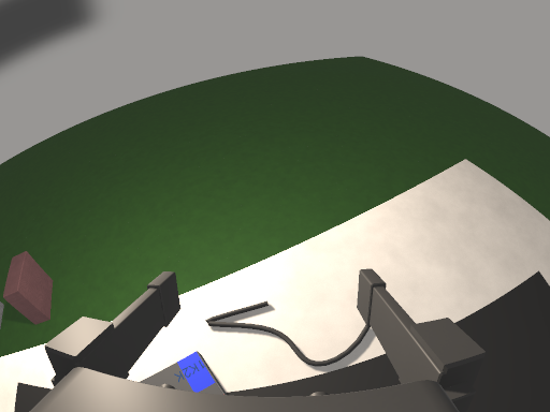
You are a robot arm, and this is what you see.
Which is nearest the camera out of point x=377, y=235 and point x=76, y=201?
point x=377, y=235

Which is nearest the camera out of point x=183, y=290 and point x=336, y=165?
point x=183, y=290

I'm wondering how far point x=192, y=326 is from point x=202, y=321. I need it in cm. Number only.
1.1

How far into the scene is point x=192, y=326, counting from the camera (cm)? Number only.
23.8

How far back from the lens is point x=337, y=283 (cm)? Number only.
26.6

